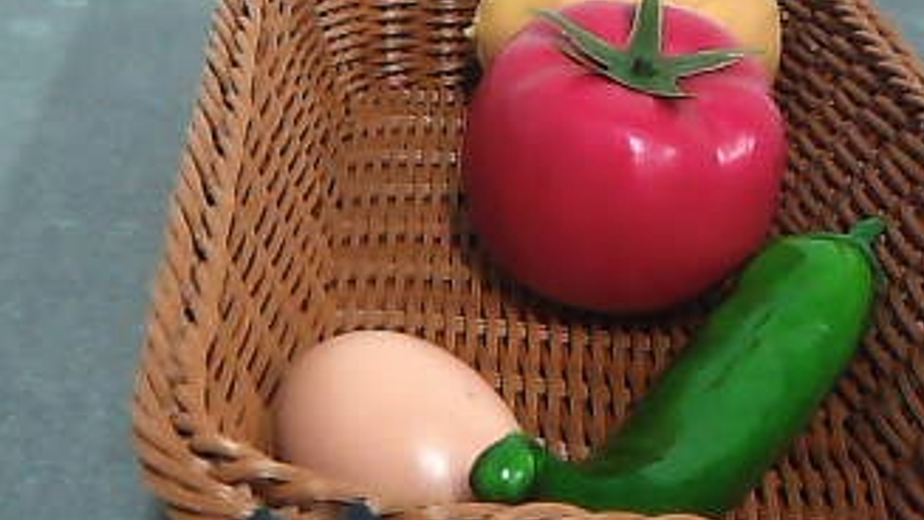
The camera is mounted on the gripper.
To keep a tool well away from the egg seen at 382,411, on which side of the tomato seen at 625,137 should it wait, right or left in the image? -> right
If the camera image is displayed rotated a half-turn, which side, right or left, would the egg seen at 382,411 be on relative to the tomato seen at 625,137? -> right
